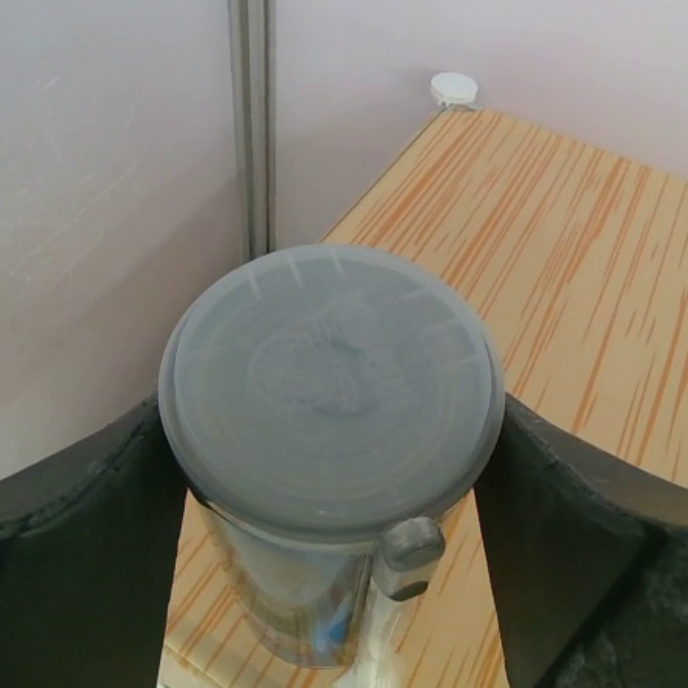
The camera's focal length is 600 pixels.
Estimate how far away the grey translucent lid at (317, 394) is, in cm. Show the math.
Real span: about 6.3 cm
Edge pixels: (159, 394), (502, 394)
Span in pixels = 502 - 159 = 343 px
Distance from the camera = focal length * real span / span in pixels = 600 * 6.3 / 343 = 11.0 cm
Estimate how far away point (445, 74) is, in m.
0.475
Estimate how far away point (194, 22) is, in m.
0.480
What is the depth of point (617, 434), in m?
0.277
